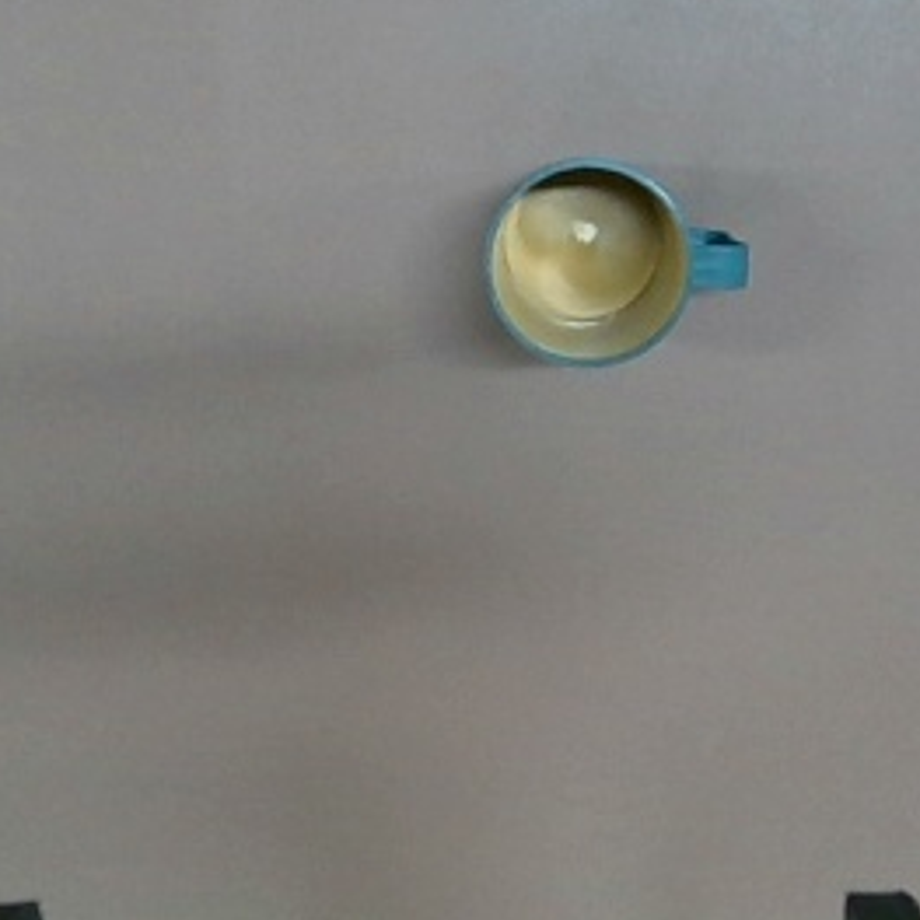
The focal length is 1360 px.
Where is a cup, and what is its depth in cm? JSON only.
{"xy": [592, 264], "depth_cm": 61.6}
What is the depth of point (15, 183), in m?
0.624
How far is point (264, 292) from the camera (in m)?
0.633
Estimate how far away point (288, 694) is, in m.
0.680
